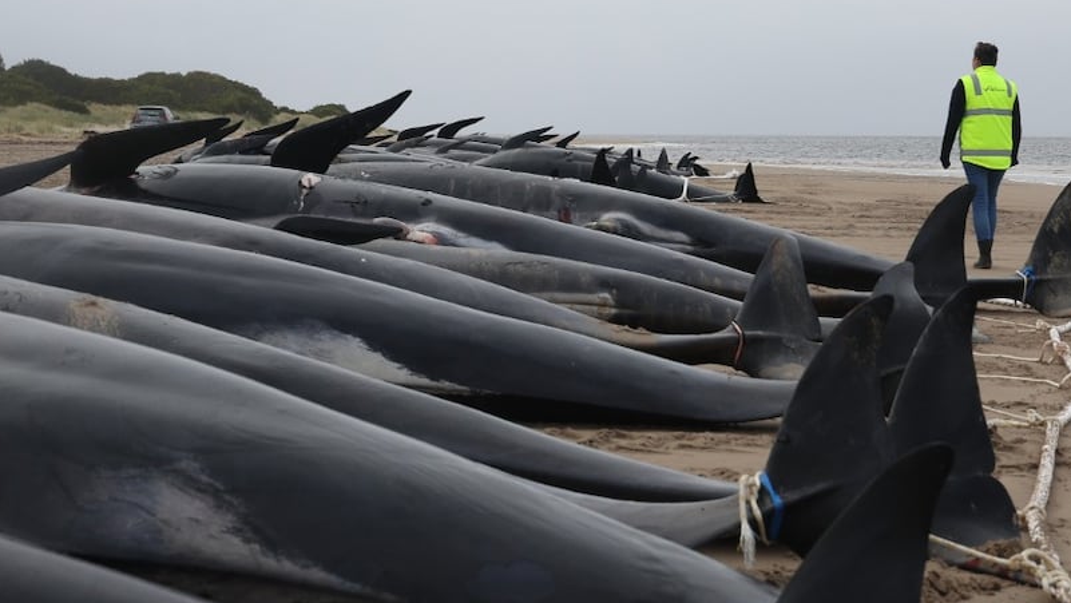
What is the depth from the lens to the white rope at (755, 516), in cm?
281.4
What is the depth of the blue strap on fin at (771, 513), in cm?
281.5
